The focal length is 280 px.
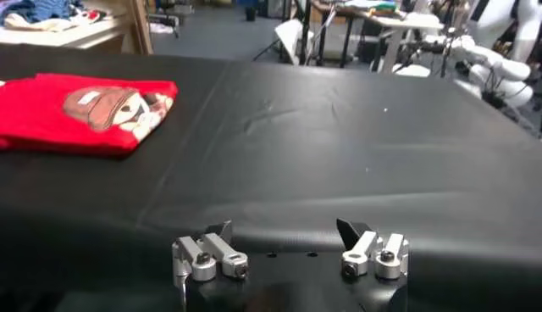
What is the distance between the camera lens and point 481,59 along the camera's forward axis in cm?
140.1

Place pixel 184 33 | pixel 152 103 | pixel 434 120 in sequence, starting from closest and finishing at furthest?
pixel 152 103, pixel 434 120, pixel 184 33

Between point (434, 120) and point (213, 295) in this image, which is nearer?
point (213, 295)

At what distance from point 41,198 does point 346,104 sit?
0.506 m

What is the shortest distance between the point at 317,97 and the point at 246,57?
3.223 m

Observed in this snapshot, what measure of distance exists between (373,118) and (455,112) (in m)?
0.188

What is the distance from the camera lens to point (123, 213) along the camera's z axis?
0.984ft

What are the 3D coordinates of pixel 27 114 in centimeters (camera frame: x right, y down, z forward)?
(-34.7, -6.4, 39.0)

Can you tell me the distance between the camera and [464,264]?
281 mm

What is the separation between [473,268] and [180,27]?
5.242m

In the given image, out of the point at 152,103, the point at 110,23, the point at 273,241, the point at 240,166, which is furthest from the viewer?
the point at 110,23

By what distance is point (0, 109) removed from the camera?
0.390 metres

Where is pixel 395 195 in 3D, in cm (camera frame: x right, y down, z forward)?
(15.7, 4.4, 35.3)

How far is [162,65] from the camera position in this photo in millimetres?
682

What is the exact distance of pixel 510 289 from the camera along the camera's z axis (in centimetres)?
27.8

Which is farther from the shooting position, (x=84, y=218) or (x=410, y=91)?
(x=410, y=91)

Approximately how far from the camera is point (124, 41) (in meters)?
1.253

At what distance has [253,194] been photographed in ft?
1.108

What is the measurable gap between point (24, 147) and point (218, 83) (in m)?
0.358

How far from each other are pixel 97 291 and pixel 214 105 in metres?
0.345

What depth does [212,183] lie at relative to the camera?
0.349m

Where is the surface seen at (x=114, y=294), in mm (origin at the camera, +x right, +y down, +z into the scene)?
(-163, 138, 285)

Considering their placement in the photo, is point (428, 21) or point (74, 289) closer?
point (74, 289)
